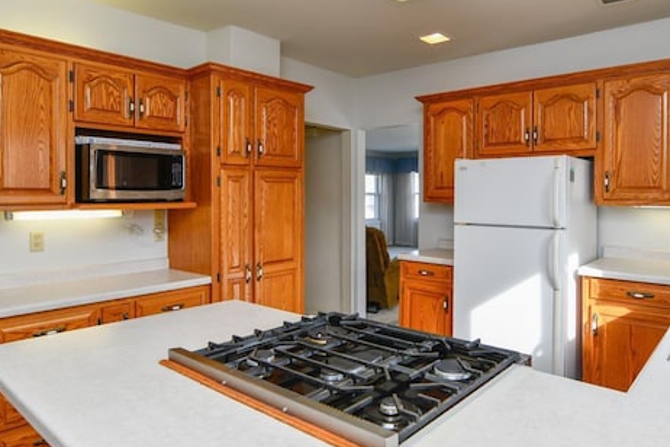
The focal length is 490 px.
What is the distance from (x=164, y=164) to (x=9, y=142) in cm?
76

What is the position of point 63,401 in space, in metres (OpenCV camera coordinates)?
(-0.59, 0.39, 1.15)

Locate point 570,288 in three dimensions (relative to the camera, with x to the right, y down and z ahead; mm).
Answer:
(1399, 382, 2803)

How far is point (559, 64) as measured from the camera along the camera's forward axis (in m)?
3.43

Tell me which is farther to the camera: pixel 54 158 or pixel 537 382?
pixel 54 158

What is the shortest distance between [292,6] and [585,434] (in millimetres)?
2794

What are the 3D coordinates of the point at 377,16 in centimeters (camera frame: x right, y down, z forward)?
(28, -134, 308)

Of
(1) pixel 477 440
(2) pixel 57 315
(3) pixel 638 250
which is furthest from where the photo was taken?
(3) pixel 638 250

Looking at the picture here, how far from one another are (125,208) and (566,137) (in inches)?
108

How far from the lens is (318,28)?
3332 mm

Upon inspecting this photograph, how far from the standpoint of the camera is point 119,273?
3.17 metres

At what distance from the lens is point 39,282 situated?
9.41 feet

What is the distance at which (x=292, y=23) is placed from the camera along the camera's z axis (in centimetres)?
326

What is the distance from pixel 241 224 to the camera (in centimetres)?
318

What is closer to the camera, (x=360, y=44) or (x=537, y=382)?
(x=537, y=382)

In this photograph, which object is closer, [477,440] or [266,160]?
[477,440]

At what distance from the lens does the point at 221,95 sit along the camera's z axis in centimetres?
303

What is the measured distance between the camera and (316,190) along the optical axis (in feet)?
16.6

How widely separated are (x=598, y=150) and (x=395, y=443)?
276cm

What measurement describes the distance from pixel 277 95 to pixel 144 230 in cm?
125

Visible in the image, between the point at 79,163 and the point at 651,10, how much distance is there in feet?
11.4

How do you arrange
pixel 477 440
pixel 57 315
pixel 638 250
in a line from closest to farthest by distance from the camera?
pixel 477 440 → pixel 57 315 → pixel 638 250

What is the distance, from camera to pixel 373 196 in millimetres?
11523
